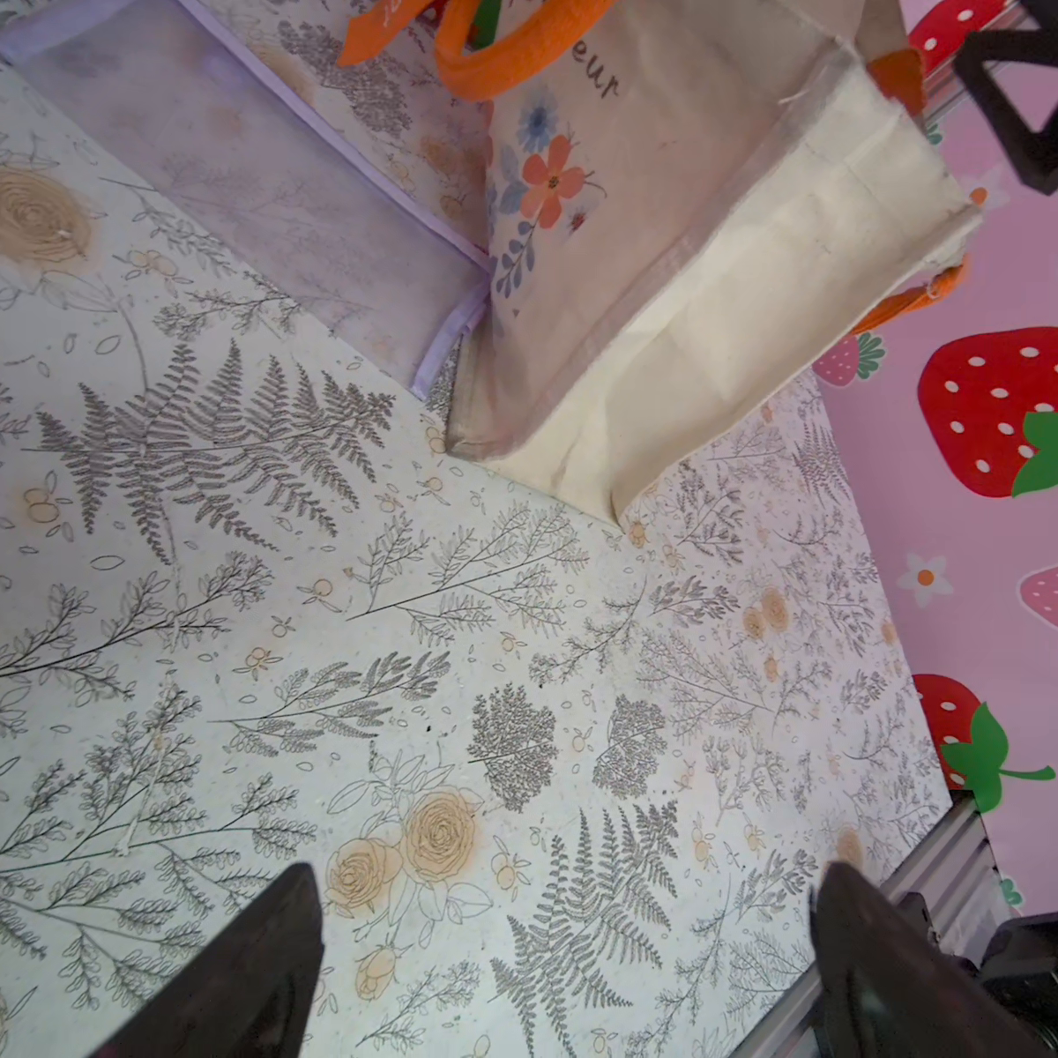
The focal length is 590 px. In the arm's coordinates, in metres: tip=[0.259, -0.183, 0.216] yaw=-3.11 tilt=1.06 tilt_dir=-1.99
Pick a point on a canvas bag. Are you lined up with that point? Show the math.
Canvas bag: pixel (718, 196)
Going straight down, the gripper lands at: (267, 861)
Error right in the image ≈ 0.081 m
Error up in the image ≈ 0.235 m
Image right, in the arm's axes = (cos(yaw), sin(yaw)) = (cos(-3.11), sin(-3.11)) = (-1.000, -0.032)
Image up, in the arm's axes = (-sin(yaw), cos(yaw)) = (0.032, -1.000)
Move = error right * image right + error up * image up = 0.081 * (-1.000, -0.032) + 0.235 * (0.032, -1.000) = (-0.073, -0.238) m
New position = tip + move = (0.259, -0.183) + (-0.073, -0.238) = (0.186, -0.421) m
Length of the move = sqrt((-0.073)^2 + (-0.238)^2) = 0.249 m
Lined up (within 0.02 m)? 0.249 >= 0.02, so no
